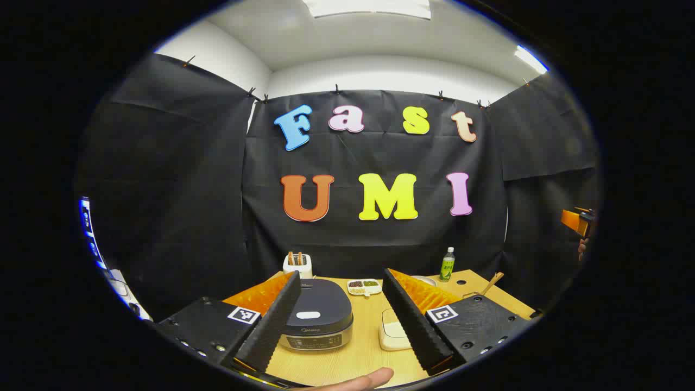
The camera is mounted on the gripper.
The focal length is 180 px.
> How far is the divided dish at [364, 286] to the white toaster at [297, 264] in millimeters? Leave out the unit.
322
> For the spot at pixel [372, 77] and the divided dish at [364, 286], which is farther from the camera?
spot at pixel [372, 77]
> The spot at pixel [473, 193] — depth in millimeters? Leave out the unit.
856
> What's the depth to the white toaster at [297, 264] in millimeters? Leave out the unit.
690
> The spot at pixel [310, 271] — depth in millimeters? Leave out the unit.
648
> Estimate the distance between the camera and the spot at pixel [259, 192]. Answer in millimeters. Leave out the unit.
954
